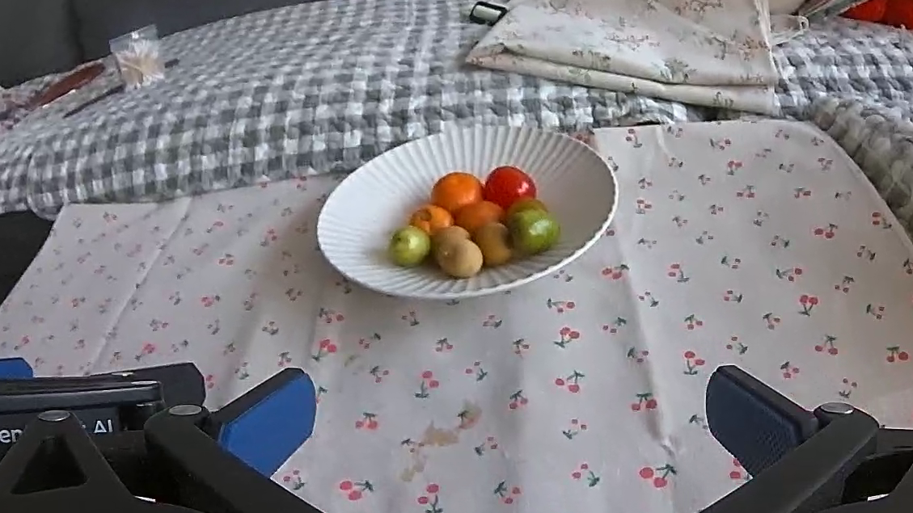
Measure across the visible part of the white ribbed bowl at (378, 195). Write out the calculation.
True size ≈ 21.2 cm
Edges: (327, 259), (607, 166)
Size in the image = √((607 − 327)² + (259 − 166)²) = 295 px
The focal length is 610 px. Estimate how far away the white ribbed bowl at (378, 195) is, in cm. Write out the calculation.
Distance from the camera = focal length × true size ÷ size in the image = 610 × 21.2 ÷ 295 = 43.8 cm
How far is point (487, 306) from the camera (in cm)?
39.9
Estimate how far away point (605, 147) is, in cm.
51.3
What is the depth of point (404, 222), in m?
0.463
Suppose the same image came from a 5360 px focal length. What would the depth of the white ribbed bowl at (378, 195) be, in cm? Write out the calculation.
Distance from the camera = focal length × true size ÷ size in the image = 5360 × 21.2 ÷ 295 = 385.2 cm
